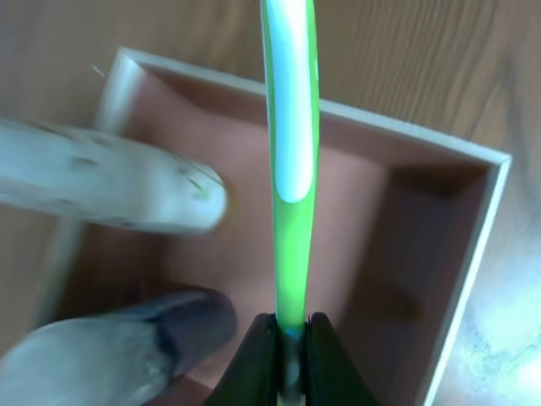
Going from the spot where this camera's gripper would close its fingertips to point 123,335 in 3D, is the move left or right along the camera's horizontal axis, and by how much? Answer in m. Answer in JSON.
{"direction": "left", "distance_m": 0.069}

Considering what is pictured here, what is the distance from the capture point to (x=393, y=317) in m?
0.230

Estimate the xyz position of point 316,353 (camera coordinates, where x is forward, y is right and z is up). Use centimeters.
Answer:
(7.1, 0.9, -2.9)

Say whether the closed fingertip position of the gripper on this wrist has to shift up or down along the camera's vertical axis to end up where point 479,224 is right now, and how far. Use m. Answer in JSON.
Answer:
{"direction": "up", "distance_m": 0.025}

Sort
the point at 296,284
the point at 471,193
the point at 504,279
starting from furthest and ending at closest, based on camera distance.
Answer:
the point at 504,279 > the point at 471,193 > the point at 296,284

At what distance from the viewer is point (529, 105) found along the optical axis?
8.80 inches

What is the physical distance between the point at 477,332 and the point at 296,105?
0.724 ft

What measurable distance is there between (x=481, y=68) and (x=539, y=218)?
10.2cm

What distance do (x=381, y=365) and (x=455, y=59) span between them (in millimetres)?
206

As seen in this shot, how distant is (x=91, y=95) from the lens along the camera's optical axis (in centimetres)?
30.3

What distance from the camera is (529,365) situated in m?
0.211

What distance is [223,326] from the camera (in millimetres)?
239

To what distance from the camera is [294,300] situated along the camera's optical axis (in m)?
0.080

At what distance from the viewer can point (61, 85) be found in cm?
31.2

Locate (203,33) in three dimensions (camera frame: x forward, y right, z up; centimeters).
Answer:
(28.3, -5.2, 13.1)

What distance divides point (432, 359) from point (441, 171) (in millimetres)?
95

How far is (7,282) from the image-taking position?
12.09 inches

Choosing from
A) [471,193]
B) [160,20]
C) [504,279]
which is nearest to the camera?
[471,193]

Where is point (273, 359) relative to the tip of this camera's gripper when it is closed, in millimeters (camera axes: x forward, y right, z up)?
(-18, -2, 1)

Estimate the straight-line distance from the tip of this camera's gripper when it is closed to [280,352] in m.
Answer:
0.011

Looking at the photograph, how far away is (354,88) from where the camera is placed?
0.251 m

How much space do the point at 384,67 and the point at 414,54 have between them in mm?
21

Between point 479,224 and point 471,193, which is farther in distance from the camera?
point 471,193

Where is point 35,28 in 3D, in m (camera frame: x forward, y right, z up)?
(0.323, -0.205, 0.152)

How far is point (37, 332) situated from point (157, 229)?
0.071m

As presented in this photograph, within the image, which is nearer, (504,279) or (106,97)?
(504,279)

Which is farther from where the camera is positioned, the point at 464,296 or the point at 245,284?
the point at 245,284
